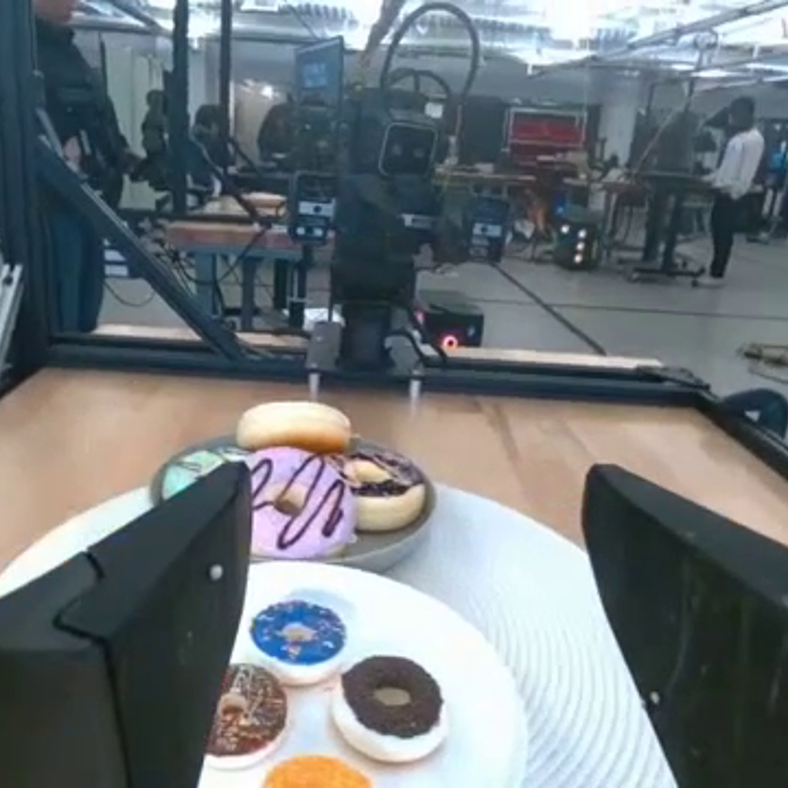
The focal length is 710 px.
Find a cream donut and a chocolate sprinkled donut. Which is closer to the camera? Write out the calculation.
Cream donut: at (303, 425), depth ≈ 49.8 cm
Chocolate sprinkled donut: at (384, 675), depth ≈ 32.0 cm
Compare the depths: 32.0 < 49.8
Answer: chocolate sprinkled donut
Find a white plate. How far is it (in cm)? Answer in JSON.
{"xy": [399, 622], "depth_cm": 37.1}
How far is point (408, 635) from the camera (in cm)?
36.4
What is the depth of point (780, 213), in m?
4.685
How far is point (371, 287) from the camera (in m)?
0.737
